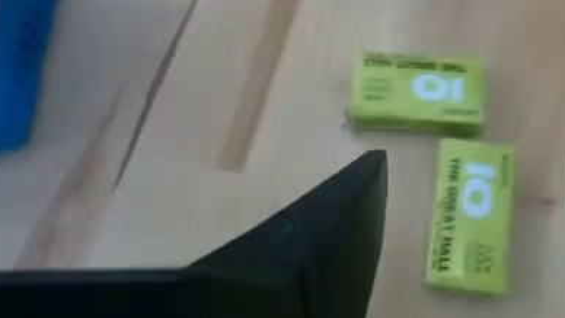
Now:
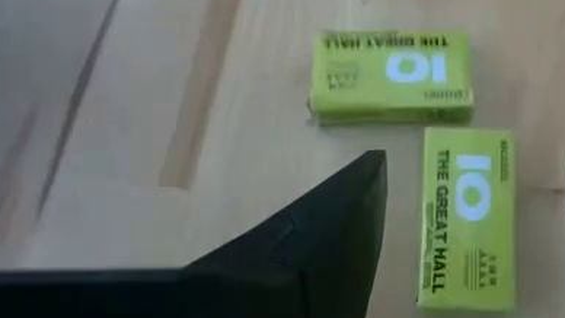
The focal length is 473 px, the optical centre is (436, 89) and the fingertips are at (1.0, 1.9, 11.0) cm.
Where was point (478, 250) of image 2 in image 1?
[477, 241]
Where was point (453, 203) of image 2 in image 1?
[460, 202]
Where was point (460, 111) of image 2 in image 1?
[472, 127]
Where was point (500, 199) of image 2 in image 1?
[499, 201]
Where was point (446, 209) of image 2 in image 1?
[453, 206]
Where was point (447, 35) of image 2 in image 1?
[465, 64]
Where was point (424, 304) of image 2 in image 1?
[430, 281]
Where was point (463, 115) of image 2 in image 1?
[474, 131]
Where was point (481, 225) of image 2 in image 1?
[482, 221]
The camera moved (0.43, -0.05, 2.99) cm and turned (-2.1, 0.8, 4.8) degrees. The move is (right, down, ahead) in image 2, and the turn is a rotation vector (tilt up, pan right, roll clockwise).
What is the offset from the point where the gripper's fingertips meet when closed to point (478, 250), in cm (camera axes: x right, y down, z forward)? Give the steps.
Same point in image 1: (477, 241)
Lens distortion: small
Without the rotation = (477, 241) rotated by (2.1, -0.8, -4.8) degrees = (482, 218)
Parallax in y = 218 - 250 = -32 px
Pixels from centre = 218 - 89 = 129 px
Depth = (focal length * move down - pixels from centre * move ahead) / parallax = (473 * (-0.05) - 129 * 2.99) / (-32) = (-23.65 - 385.71) / (-32) = -409.36 / (-32) = 12.8 cm
Right of the camera = (x - centre x) * depth / focal length = (478 - 436) * 12.8 / 473 = 1.1 cm
Down from the camera = (y - centre y) * depth / focal length = (250 - 89) * 12.8 / 473 = 4.4 cm
From the fingertips = (right, down, depth) - fingertips = (1.1, 4.4, 12.8) - (1.0, 1.9, 11.0) = (0.1, 2.5, 1.8) cm
Between the fingers? no
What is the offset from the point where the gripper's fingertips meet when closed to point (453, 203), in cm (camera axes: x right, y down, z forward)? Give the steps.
Same point in image 1: (460, 202)
Lens distortion: small
Without the rotation = (460, 202) rotated by (2.1, -0.8, -4.8) degrees = (462, 182)
Parallax in y = 182 - 203 = -21 px
Pixels from centre = 182 - 89 = 93 px
Depth = (focal length * move down - pixels from centre * move ahead) / parallax = (473 * (-0.05) - 93 * 2.99) / (-21) = (-23.65 - 278.07) / (-21) = -301.72 / (-21) = 14.4 cm
Right of the camera = (x - centre x) * depth / focal length = (453 - 436) * 14.4 / 473 = 0.5 cm
Down from the camera = (y - centre y) * depth / focal length = (203 - 89) * 14.4 / 473 = 3.5 cm
From the fingertips = (right, down, depth) - fingertips = (0.5, 3.5, 14.4) - (1.0, 1.9, 11.0) = (-0.5, 1.6, 3.4) cm
Between the fingers? no
